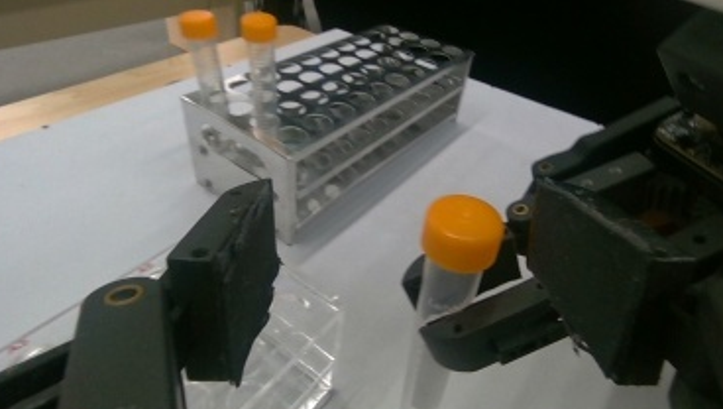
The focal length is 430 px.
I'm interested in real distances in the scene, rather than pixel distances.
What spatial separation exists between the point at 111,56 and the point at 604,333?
2.48 m

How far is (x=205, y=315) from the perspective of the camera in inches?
2.81

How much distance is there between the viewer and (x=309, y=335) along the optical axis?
242 mm

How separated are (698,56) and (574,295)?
7.1 centimetres

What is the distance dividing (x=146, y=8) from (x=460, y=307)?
171.6 cm

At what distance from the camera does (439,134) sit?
418 mm

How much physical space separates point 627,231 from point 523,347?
0.208 ft

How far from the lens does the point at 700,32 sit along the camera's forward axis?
106 millimetres

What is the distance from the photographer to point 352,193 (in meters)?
0.34

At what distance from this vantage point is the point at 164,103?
1.363 ft

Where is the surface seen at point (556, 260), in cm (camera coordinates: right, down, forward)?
(4.2, 1.2, 9.1)

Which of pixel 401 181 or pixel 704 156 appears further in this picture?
pixel 401 181

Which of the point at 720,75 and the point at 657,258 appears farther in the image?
the point at 720,75

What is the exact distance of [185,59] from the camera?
1.784 feet

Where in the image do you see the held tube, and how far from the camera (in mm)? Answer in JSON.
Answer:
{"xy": [446, 288], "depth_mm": 123}

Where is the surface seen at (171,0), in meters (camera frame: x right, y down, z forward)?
(-0.682, -0.732, 1.517)

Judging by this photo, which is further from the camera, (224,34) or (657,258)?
(224,34)

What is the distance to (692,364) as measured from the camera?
2.51 inches
